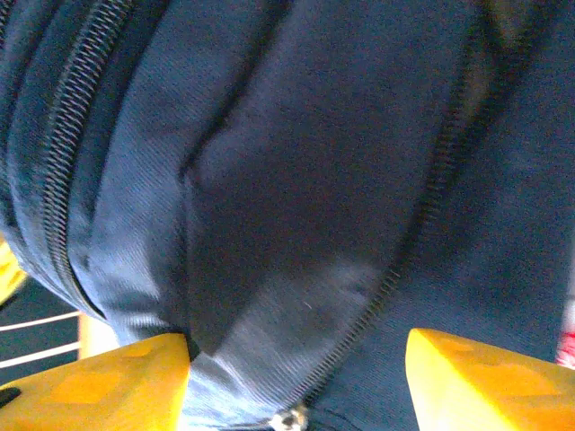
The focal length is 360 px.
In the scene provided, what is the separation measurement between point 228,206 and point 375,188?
0.123ft

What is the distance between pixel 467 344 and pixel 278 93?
7.3 centimetres

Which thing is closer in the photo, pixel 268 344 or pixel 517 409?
pixel 517 409

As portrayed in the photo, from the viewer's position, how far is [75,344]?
603 mm

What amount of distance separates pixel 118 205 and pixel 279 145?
46 mm

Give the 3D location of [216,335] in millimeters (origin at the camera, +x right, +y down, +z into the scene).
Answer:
(-19, 31, 94)

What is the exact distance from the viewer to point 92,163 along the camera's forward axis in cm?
9.4

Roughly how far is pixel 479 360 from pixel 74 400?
76 mm

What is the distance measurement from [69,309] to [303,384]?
0.64m

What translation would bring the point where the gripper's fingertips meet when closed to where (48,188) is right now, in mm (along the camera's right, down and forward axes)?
(-67, -43, 2)

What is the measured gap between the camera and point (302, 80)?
8.6 cm

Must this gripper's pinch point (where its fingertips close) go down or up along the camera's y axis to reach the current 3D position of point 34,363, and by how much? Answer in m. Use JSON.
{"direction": "down", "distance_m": 0.199}

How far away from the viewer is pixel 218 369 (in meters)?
0.10

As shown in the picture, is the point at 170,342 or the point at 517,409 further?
the point at 170,342

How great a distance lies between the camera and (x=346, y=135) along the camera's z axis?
0.09 m

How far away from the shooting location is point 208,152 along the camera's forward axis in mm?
88

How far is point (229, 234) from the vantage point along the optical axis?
0.288 feet

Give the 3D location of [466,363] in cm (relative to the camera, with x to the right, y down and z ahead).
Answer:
(3.5, 2.8, 6.9)

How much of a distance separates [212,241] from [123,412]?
0.04 m

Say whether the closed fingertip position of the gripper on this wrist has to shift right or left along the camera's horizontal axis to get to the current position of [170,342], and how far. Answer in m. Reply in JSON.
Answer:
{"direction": "left", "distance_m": 0.030}

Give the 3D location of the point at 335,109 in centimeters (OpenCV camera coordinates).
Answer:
(1.2, -2.7, 8.8)

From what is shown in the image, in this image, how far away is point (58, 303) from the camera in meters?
0.59

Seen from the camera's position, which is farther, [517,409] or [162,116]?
[162,116]

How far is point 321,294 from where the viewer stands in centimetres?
9.2

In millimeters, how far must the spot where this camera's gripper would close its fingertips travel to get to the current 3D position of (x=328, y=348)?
9
